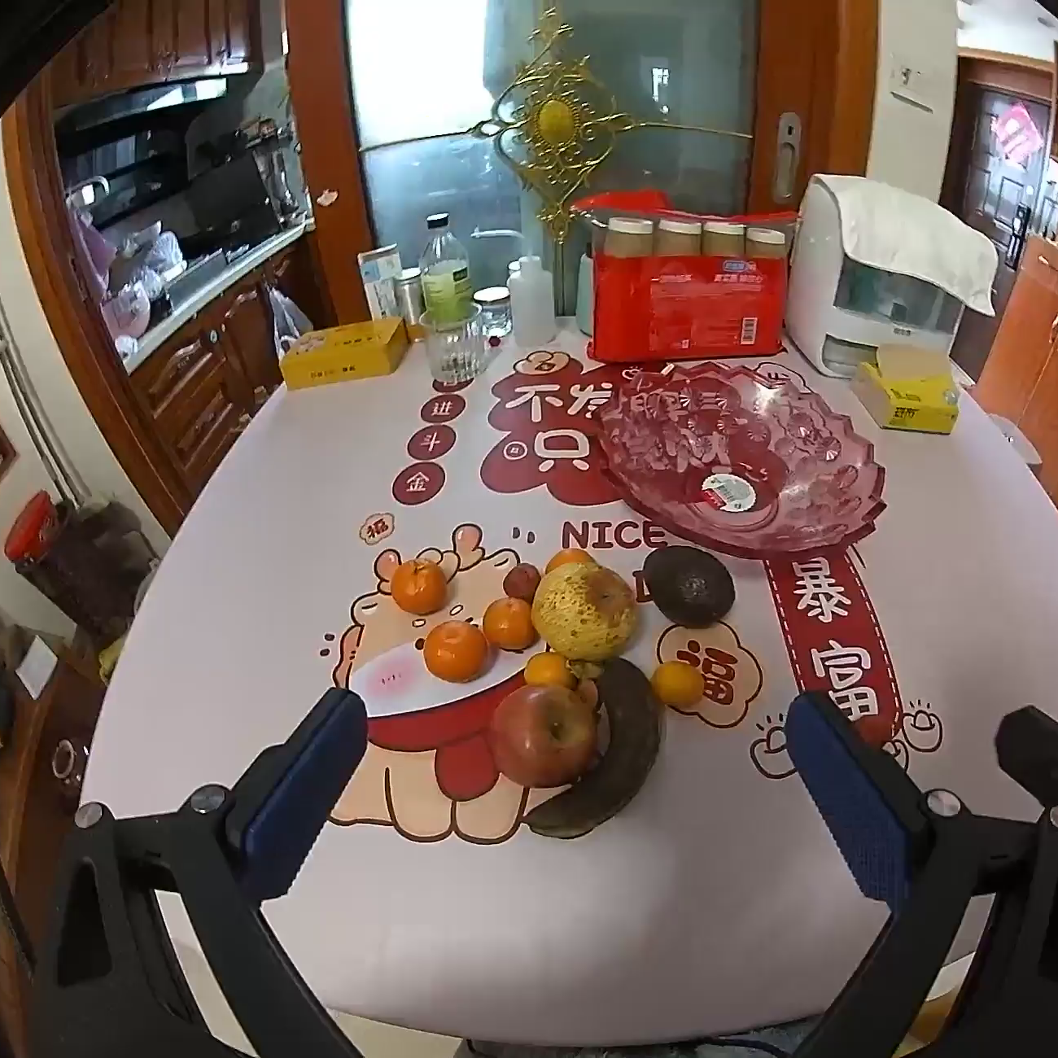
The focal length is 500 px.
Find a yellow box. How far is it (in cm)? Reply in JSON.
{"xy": [359, 351], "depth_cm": 61.7}
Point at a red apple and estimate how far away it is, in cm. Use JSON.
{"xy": [544, 729], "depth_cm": 27.7}
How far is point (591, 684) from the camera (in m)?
0.350
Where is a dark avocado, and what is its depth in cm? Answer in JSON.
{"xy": [693, 589], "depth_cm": 35.0}
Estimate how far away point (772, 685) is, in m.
0.345
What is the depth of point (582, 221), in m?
0.509
